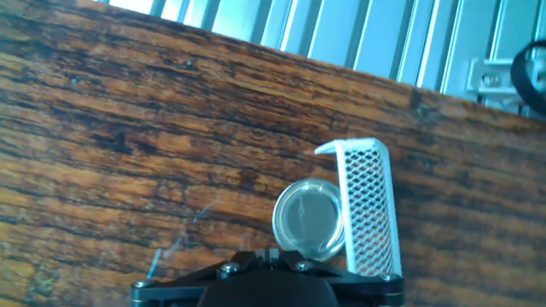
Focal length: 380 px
Question: What distance separates the plate at [309, 219] from the camera? Give it in cm. Reply in plain English.
Answer: The image puts the plate at [309, 219] at a depth of 30.2 cm.

Question: What distance separates the point at [232, 218] from the camera? Give it in cm. Reply in plain English.
Answer: The image puts the point at [232, 218] at a depth of 29.8 cm.

Question: What distance separates the point at [135, 125] from the camera? Give it in cm. Reply in plain English.
Answer: The image puts the point at [135, 125] at a depth of 29.4 cm.

Question: What distance separates the point at [45, 113] from the camera? Give it in cm. Reply in plain English.
Answer: The image puts the point at [45, 113] at a depth of 28.6 cm.

Question: What distance separates the point at [528, 34] from the camera? Give it in cm. Reply in plain English.
Answer: The image puts the point at [528, 34] at a depth of 35.1 cm.

Question: What distance separates the point at [240, 47] from the camera? Give it in cm. Reply in plain English.
Answer: The image puts the point at [240, 47] at a depth of 31.1 cm.

Question: Need depth of the point at [460, 81] from the camera. Give it in cm. Reply in plain English.
Answer: The depth of the point at [460, 81] is 33.6 cm.

